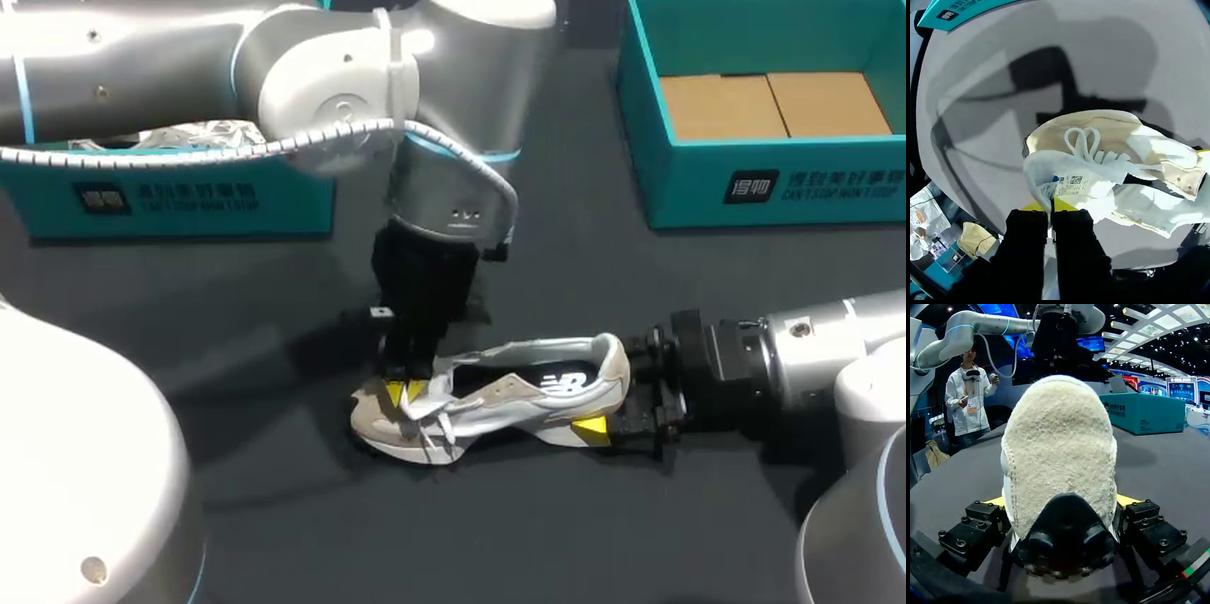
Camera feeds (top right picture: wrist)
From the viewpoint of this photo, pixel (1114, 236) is 220 mm away.
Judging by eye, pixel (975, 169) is 259 mm from the camera.
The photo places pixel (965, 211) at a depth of 349 mm.
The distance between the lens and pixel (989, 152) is 232 mm.
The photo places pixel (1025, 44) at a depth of 158 mm.
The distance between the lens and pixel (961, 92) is 212 mm.
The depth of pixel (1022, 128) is 200 mm.
